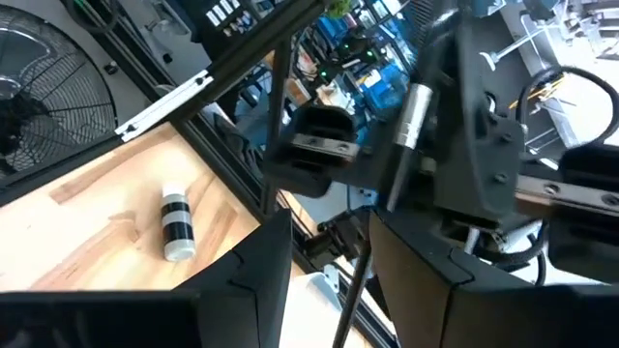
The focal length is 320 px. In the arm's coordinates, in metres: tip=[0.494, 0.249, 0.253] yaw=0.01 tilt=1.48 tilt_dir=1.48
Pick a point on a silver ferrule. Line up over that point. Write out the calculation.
Silver ferrule: at (420, 93)
Where the gripper would land: below the image
Offset right in the image ≈ -0.013 m
Offset up in the image ≈ 0.017 m
Image right, in the arm's axes = (cos(yaw), sin(yaw)) = (cos(0.01), sin(0.01)) = (1.000, 0.010)
Image up, in the arm's axes = (-sin(yaw), cos(yaw)) = (-0.010, 1.000)
Move = offset right × image right + offset up × image up = -0.013 × (1.000, 0.010) + 0.017 × (-0.010, 1.000) = (-0.013, 0.017) m
Goal = tip + move = (0.494, 0.249) + (-0.013, 0.017) = (0.481, 0.266) m
Distance to move = √((-0.013)² + 0.017²) = 0.021 m
Lined up to begin with (within 0.02 m)? 0.021 ≥ 0.02, so no
